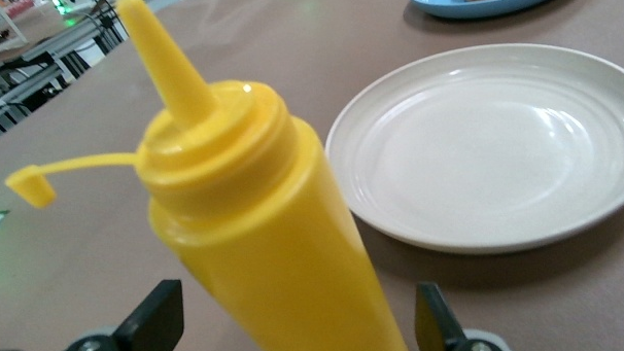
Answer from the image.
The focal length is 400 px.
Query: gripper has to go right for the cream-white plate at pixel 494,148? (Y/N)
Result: Y
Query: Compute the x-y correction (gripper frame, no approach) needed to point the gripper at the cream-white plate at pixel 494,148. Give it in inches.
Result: 4.8 in to the right; 1.8 in up
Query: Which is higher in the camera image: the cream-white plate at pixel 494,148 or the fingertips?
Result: the cream-white plate at pixel 494,148
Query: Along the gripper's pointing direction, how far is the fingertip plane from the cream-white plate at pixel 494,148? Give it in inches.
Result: 4.2 in
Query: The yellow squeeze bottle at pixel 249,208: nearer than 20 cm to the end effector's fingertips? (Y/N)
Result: Y
